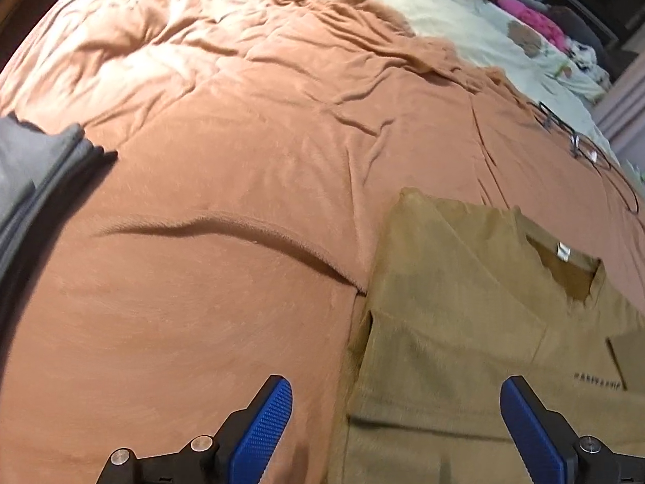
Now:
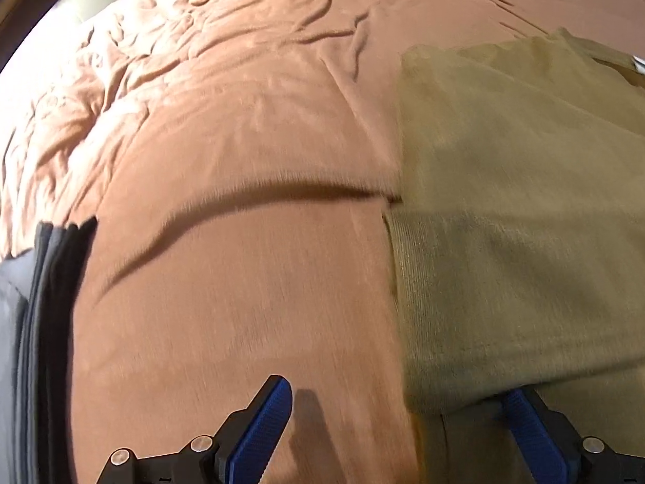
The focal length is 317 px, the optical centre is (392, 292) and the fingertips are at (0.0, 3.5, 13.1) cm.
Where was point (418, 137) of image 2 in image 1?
[389, 262]
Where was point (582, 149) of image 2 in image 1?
[481, 305]
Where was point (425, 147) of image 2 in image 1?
[391, 270]
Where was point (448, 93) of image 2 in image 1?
[419, 238]
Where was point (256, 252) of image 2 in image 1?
[259, 281]
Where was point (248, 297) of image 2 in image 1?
[245, 310]
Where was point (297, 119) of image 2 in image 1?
[315, 195]
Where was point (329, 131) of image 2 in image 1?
[333, 221]
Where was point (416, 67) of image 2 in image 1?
[408, 207]
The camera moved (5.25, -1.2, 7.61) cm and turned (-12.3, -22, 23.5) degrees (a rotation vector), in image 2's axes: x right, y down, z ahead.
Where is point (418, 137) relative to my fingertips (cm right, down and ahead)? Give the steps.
In image 1: (389, 262)
Lens distortion: significant, but it mostly cancels in the depth
With the camera's turn undone = (389, 262) rotated by (12.3, 22, -23.5) degrees = (487, 165)
Parallax in x = 487 - 418 = 69 px
Pixels from centre = 487 - 392 = 95 px
Depth = (focal length * move right - pixels from centre * move ahead) / parallax = (317 * 5.25 - 95 * 7.61) / 69 = (1664.25 - 722.95) / 69 = 941.3 / 69 = 13.6 cm
Right of the camera ~ 1.2 cm
Down from the camera ~ -7.3 cm
From the fingertips = (right, down, depth) - fingertips = (1.2, -7.3, 13.6) - (0.0, 3.5, 13.1) = (1.2, -10.8, 0.5) cm
Between the fingers? no
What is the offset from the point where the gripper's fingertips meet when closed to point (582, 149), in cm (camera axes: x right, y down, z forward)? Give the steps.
In image 1: (481, 305)
Lens distortion: too large to triangulate
Estimated depth ~ 14.0 cm
Right of the camera ~ 10.5 cm
Down from the camera ~ -7.9 cm
From the fingertips = (right, down, depth) - fingertips = (10.5, -7.9, 14.0) - (0.0, 3.5, 13.1) = (10.5, -11.4, 0.9) cm
Between the fingers? no
